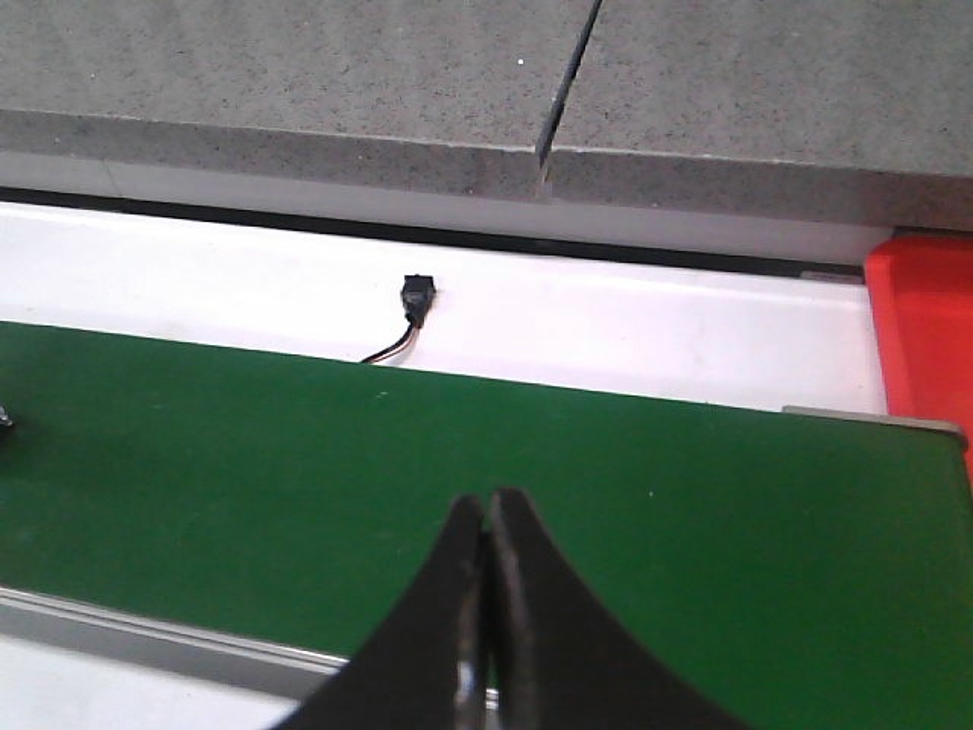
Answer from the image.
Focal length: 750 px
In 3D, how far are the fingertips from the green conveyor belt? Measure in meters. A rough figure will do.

0.26 m

